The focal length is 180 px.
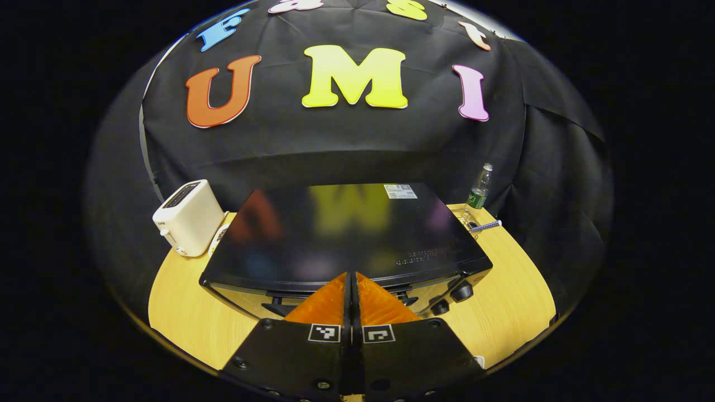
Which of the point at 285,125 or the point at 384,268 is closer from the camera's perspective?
the point at 384,268

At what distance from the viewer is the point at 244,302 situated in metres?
0.136

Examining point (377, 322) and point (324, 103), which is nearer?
point (377, 322)

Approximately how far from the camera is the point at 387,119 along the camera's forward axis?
491mm

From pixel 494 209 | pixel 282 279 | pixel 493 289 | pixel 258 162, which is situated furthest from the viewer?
pixel 494 209

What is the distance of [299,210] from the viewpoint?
223 mm

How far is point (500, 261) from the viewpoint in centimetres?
33.9

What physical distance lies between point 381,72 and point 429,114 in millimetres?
224

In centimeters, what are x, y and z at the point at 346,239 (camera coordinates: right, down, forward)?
(-1.0, 4.0, 17.9)

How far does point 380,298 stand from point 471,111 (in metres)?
0.743

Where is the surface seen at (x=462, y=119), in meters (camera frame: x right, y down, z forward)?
(0.394, -0.361, 0.502)

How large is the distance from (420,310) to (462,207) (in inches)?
17.24

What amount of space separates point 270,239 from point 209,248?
0.350 m

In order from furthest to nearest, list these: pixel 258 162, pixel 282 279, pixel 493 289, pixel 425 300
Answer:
pixel 258 162, pixel 493 289, pixel 425 300, pixel 282 279

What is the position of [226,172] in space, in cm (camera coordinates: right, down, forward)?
(-43.3, -12.4, 47.2)

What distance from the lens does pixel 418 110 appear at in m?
0.483

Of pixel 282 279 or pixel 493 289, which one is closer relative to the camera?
pixel 282 279

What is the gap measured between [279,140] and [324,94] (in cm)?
20.9

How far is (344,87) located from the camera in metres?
0.423

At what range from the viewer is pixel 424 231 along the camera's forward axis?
0.188 m

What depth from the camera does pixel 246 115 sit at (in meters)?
0.401

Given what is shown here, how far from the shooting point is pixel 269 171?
51.0cm

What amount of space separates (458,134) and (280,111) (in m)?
0.612
